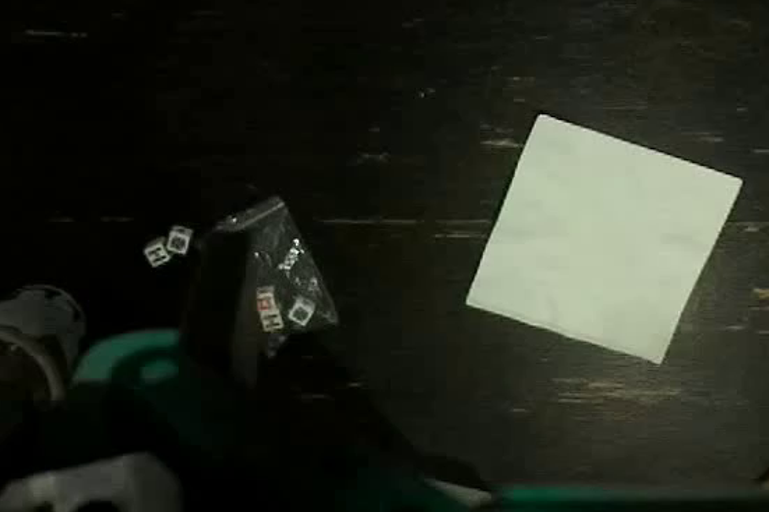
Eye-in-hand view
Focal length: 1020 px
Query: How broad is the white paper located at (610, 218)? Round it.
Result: Around 16 cm across.
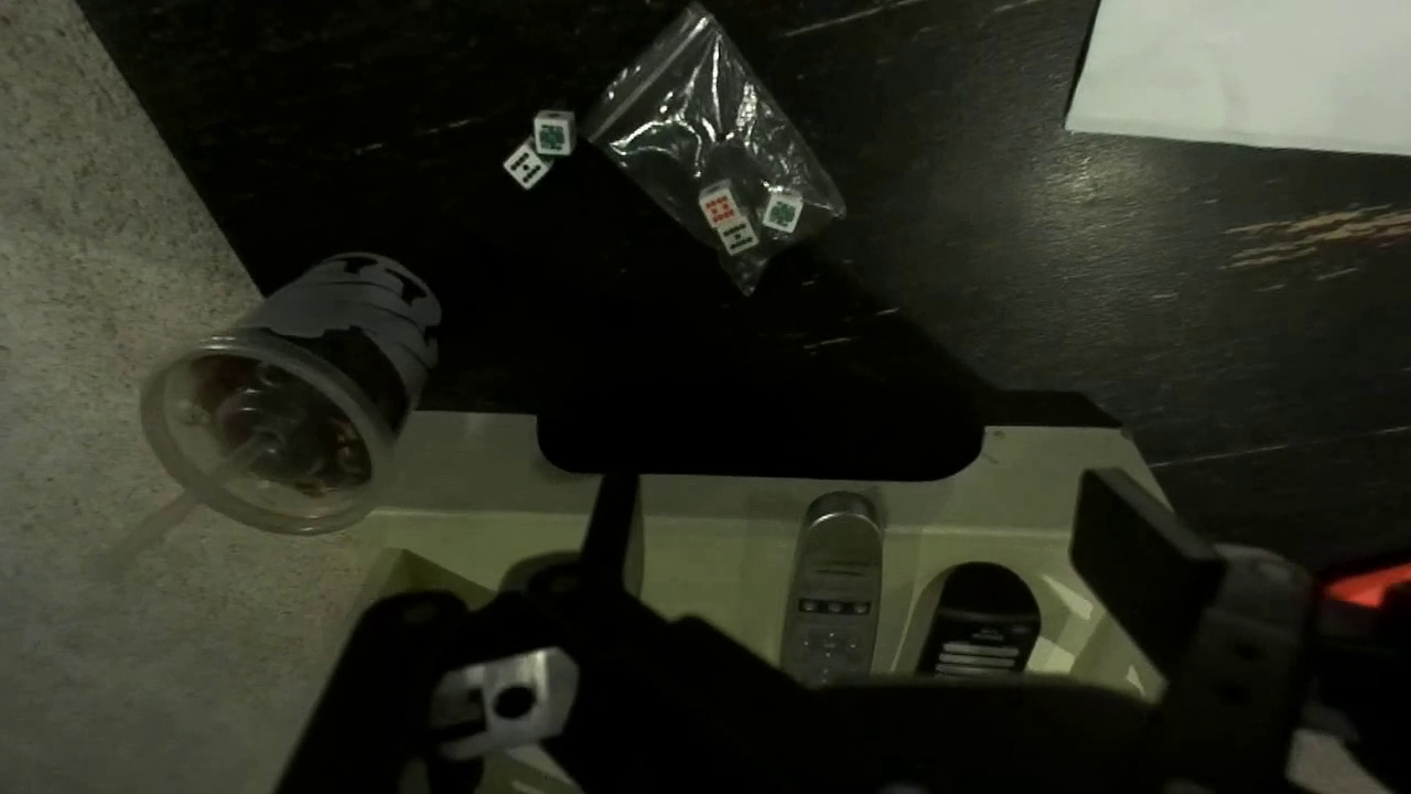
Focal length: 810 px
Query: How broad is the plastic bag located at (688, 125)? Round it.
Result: Around 7 cm across.
